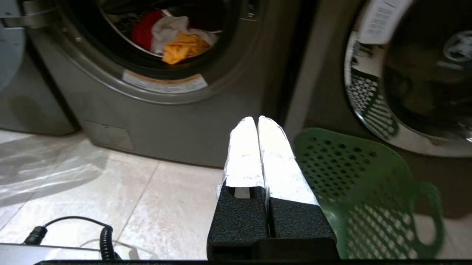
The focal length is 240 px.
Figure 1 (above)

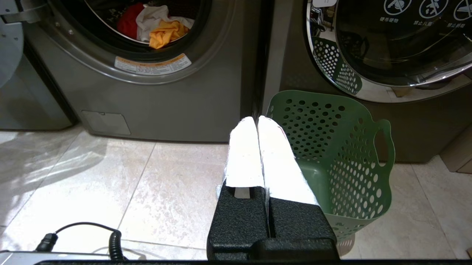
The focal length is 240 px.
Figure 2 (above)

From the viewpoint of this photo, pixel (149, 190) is 80 cm away.
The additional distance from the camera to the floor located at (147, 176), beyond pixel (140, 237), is 15 cm.
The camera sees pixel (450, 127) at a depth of 75 cm.
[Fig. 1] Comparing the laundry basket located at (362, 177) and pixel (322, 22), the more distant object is the laundry basket located at (362, 177).
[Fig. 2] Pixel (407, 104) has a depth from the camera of 68 cm.
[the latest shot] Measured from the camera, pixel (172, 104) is 80 cm away.
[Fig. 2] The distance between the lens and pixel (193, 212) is 75 cm.
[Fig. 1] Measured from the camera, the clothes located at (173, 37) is 74 cm away.
